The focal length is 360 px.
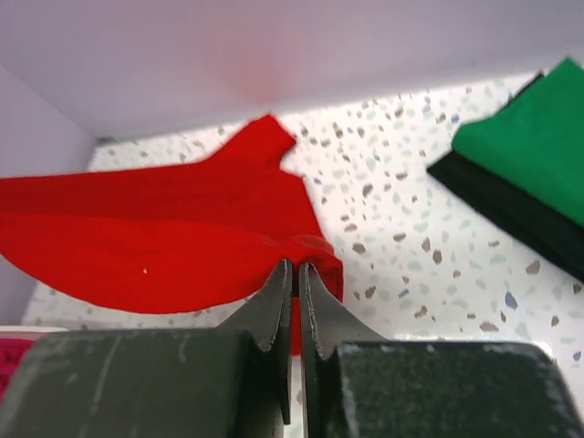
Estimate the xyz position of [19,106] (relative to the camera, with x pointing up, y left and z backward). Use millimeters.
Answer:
(260, 614, -779)

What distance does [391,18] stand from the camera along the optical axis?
557 mm

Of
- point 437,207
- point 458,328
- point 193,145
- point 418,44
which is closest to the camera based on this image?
point 458,328

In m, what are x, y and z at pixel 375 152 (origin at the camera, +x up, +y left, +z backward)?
(0.122, -0.130, -0.612)

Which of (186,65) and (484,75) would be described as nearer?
(484,75)

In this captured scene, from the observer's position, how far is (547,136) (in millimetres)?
426

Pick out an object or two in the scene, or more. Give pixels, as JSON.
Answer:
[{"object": "red cloth", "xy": [165, 247]}]

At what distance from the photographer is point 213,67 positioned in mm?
684

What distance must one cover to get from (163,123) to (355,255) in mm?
584

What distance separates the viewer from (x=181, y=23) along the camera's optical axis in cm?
60.4

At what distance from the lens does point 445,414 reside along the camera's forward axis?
2.9 centimetres

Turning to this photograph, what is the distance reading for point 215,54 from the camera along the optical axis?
2.148 ft

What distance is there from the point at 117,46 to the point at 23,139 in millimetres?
328

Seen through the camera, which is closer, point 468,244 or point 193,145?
point 468,244

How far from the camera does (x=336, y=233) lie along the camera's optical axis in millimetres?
571

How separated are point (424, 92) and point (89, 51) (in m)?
0.63

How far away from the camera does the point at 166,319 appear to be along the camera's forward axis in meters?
0.61

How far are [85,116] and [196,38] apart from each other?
1.353 feet
